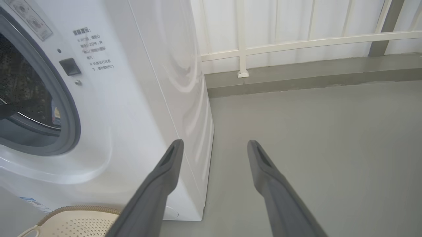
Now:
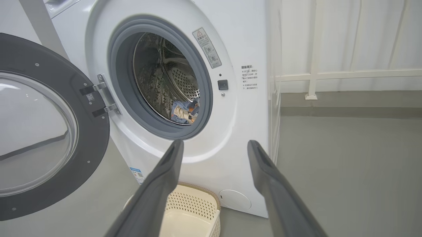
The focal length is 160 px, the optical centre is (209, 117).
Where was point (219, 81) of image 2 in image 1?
[62, 62]
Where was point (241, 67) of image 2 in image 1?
[73, 33]
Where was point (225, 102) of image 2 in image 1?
[87, 94]
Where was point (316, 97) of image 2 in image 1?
[247, 74]
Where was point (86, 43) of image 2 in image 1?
out of view
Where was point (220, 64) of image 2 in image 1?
[50, 32]
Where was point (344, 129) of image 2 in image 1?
[274, 103]
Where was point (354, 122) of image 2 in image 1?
[283, 95]
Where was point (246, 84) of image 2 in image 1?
[94, 62]
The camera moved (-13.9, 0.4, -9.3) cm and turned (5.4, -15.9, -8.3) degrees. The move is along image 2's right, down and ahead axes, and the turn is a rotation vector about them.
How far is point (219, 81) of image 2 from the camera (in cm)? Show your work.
Same point in image 1: (62, 62)
Lens distortion: too large to triangulate
Estimated depth ≈ 34.4 cm
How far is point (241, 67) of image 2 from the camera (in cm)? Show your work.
Same point in image 1: (73, 33)
Lens distortion: too large to triangulate
Estimated depth ≈ 29.5 cm
